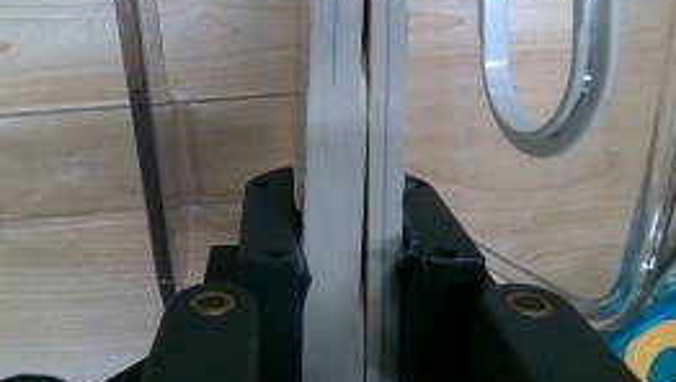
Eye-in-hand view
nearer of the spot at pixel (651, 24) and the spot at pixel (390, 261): The spot at pixel (390, 261)
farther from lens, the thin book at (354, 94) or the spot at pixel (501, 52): The spot at pixel (501, 52)
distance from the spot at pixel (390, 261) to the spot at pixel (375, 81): 0.03 meters
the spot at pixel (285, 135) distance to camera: 0.22 meters
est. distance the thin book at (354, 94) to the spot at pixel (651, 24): 0.22 meters
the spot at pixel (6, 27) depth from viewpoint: 0.19 meters
